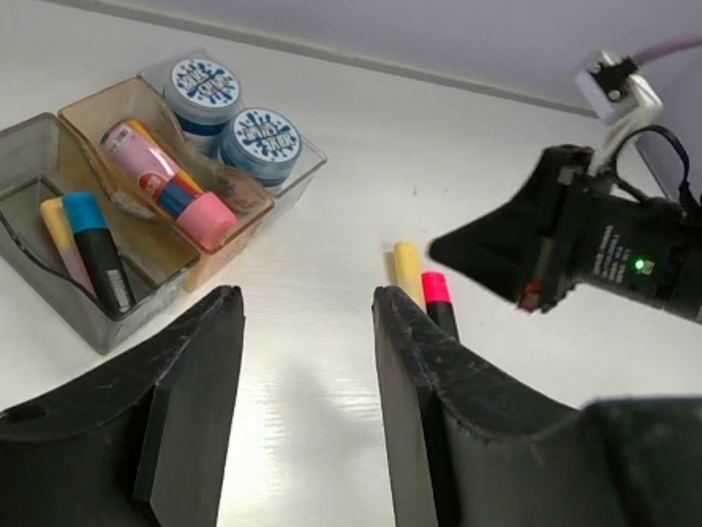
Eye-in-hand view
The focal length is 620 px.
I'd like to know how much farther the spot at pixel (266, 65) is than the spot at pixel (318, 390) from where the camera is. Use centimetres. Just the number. 18.9
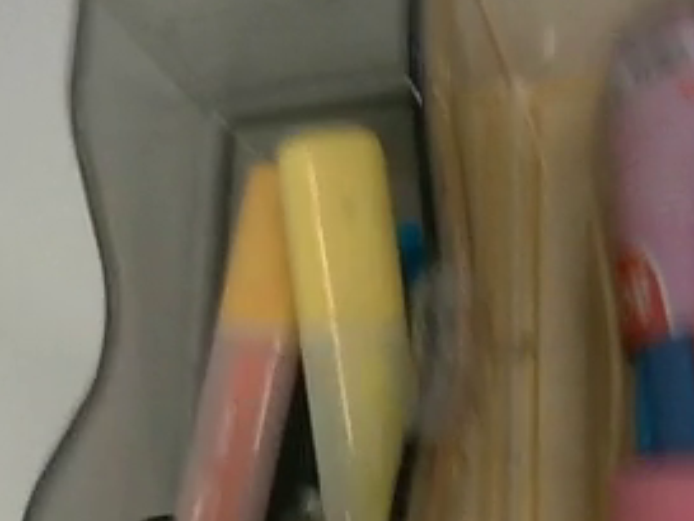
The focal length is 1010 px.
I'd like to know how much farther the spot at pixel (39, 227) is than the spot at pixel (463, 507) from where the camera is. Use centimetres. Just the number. 9.8
